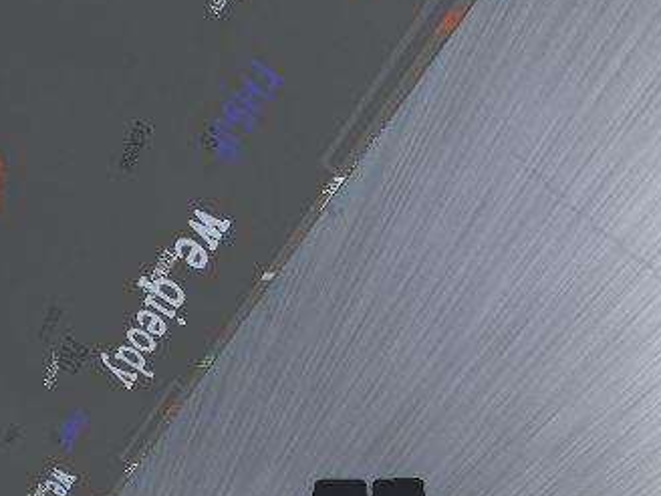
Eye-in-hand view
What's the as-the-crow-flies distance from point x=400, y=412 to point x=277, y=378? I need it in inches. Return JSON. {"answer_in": 0.8}
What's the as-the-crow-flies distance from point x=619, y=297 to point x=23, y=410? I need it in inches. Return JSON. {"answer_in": 3.1}
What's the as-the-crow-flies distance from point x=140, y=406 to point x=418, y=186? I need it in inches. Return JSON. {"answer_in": 1.7}
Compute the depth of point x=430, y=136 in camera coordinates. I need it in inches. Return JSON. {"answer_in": 3.3}
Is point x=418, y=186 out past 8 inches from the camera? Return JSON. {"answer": false}
